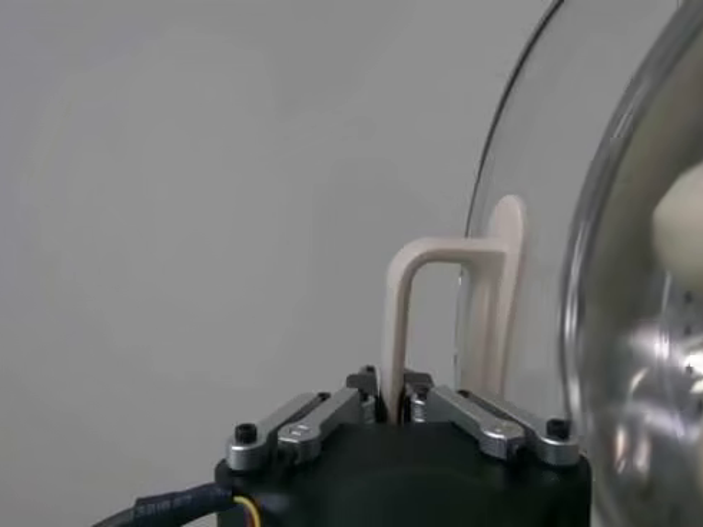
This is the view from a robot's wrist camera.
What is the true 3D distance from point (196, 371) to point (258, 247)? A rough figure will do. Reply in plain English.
20 centimeters or so.
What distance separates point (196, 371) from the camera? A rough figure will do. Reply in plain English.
Around 63 centimeters.
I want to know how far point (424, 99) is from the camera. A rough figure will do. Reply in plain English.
It's about 51 centimeters away.
